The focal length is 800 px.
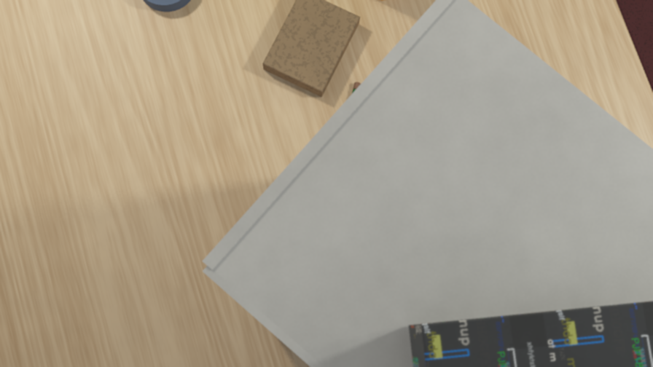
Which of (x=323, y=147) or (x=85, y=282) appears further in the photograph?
(x=85, y=282)

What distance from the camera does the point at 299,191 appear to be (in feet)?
1.27

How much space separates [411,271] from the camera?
0.38m

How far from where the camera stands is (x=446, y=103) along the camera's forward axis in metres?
0.40

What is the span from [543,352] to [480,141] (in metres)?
0.11

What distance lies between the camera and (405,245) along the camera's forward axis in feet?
1.26

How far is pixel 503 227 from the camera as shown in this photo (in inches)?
15.19

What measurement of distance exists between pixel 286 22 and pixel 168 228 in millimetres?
254

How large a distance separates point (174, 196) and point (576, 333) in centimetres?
57.9

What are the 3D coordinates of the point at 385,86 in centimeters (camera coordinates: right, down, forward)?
(2.9, -4.8, 39.7)

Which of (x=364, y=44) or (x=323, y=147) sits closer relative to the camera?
(x=323, y=147)

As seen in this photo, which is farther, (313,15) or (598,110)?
(313,15)

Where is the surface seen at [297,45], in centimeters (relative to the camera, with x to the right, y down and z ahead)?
(-3.1, -14.9, 86.0)

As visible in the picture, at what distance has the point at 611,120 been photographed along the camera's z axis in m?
0.40

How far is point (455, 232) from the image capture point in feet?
1.26

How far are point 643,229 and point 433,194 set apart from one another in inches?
4.07

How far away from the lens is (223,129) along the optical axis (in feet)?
2.83
